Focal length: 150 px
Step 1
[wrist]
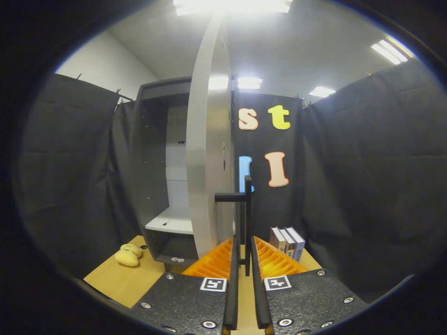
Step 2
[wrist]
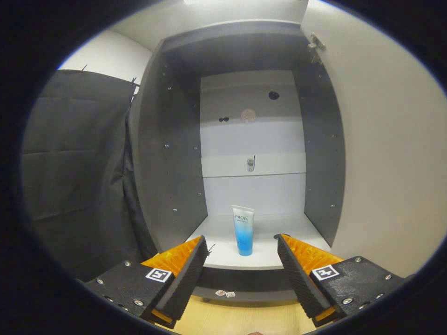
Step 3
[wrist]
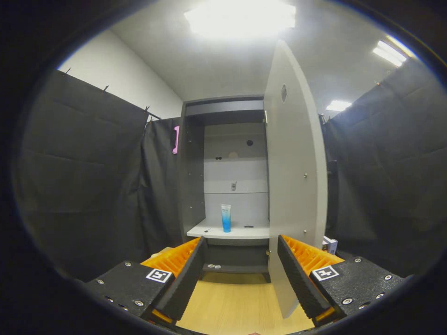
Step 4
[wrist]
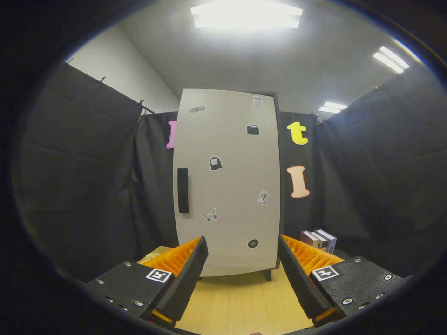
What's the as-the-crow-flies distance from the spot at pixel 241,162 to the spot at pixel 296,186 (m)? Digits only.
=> 0.952
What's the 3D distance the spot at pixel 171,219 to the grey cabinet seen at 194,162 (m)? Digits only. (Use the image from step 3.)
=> 0.281
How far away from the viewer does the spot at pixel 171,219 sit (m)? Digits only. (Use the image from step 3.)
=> 0.451
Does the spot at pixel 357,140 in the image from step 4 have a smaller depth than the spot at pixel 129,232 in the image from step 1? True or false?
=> False.
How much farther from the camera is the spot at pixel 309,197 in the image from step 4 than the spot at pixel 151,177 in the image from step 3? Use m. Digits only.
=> 0.568
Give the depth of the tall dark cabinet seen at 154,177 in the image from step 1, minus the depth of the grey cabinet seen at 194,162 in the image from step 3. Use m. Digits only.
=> -0.040
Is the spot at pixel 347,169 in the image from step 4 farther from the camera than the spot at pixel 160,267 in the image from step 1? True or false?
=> True.
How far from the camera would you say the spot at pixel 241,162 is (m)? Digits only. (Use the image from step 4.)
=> 0.349
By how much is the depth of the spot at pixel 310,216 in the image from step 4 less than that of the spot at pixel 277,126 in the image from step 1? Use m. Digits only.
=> 0.152
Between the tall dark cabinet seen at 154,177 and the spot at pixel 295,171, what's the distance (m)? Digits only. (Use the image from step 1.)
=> 1.069
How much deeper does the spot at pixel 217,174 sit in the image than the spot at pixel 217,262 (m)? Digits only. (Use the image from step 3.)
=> 0.107
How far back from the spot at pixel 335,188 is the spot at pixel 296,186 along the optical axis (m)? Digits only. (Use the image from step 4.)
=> 0.199
